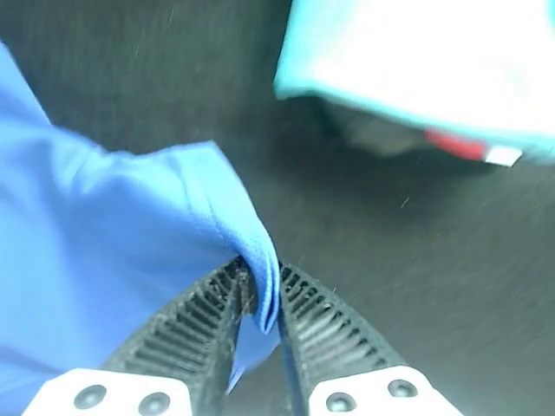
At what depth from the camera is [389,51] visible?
0.606ft

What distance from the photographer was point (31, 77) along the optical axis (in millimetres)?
216

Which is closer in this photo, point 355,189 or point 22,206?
point 22,206

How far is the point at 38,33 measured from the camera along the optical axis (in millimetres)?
219

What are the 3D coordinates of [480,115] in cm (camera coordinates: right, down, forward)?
(9.7, -4.1, 18.6)

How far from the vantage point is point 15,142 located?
18.5 centimetres

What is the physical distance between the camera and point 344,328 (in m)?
0.095

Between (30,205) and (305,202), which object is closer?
(30,205)

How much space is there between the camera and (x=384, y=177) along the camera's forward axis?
253mm

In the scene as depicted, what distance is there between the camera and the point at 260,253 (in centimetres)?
12.2

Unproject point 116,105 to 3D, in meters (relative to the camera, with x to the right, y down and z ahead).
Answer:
(-0.088, -0.055, 0.223)

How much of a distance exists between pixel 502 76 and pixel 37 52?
244 millimetres

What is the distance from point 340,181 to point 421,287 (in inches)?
3.35

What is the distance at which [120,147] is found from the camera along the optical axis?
222 mm

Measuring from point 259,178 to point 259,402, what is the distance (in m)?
0.129

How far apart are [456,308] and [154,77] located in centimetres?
23.6

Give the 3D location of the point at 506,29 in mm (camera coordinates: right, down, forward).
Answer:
(119, -88, 202)

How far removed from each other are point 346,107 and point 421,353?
0.159 metres

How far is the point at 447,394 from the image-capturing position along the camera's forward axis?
0.818 ft

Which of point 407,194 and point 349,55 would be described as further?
point 407,194

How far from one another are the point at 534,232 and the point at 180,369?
27.5cm
